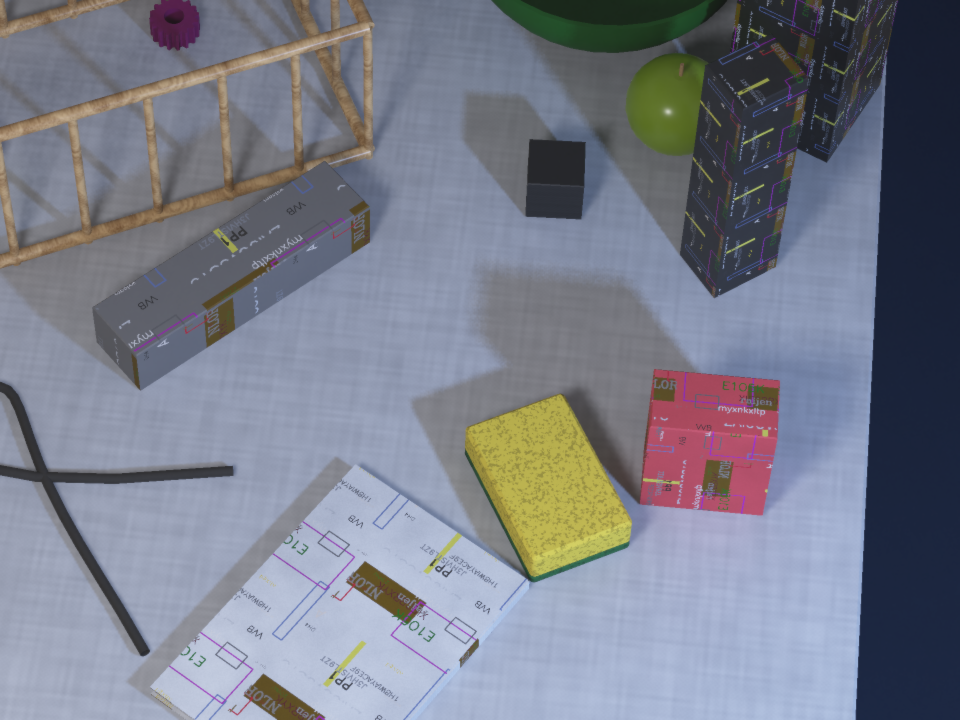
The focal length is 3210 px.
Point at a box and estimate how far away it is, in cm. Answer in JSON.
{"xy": [231, 275], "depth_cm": 190.4}
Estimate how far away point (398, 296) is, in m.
1.946
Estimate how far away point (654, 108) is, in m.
1.967
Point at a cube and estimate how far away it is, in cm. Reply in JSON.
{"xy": [555, 179], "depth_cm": 195.4}
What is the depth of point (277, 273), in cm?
191.6
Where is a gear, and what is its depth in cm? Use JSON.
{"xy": [174, 24], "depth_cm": 203.8}
